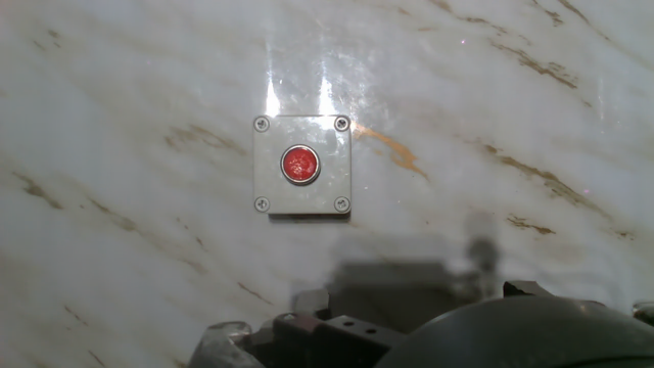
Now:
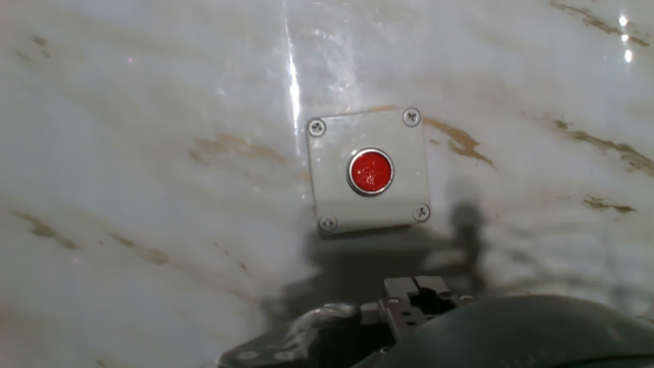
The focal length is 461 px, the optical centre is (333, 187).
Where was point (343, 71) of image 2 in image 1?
[305, 83]
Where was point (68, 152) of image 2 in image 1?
[65, 127]
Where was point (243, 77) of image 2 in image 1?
[219, 79]
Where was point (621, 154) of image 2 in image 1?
[545, 181]
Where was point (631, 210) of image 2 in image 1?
[550, 232]
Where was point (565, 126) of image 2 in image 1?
[495, 151]
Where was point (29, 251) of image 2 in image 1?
[21, 207]
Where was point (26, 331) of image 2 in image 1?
[8, 276]
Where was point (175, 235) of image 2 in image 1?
[144, 208]
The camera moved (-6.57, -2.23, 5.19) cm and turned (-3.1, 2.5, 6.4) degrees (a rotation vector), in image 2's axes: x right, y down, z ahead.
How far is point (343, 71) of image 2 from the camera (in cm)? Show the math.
In image 1: (305, 83)
Lens distortion: small
With the camera's turn undone = (305, 83) rotated by (3.1, -2.5, -6.4) degrees = (271, 61)
Disparity in x = 271 − 343 = -72 px
Pixels from centre = 271 − 333 = -62 px
Depth = (focal length × move right − pixels from centre × move ahead) ÷ disparity = (461 × (-6.57) − (-62) × 5.19) ÷ (-72) = (-3028.77 − (-321.78)) ÷ (-72) = -2706.99 ÷ (-72) = 37.6 cm
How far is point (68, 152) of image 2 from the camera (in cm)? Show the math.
In image 1: (65, 127)
Lens distortion: small
With the camera's turn undone = (65, 127) rotated by (3.1, -2.5, -6.4) degrees = (29, 132)
Disparity in x = 29 − 68 = -39 px
Pixels from centre = 29 − 333 = -304 px
Depth = (focal length × move right − pixels from centre × move ahead) ÷ disparity = (461 × (-6.57) − (-304) × 5.19) ÷ (-39) = (-3028.77 − (-1577.76)) ÷ (-39) = -1451.01 ÷ (-39) = 37.2 cm
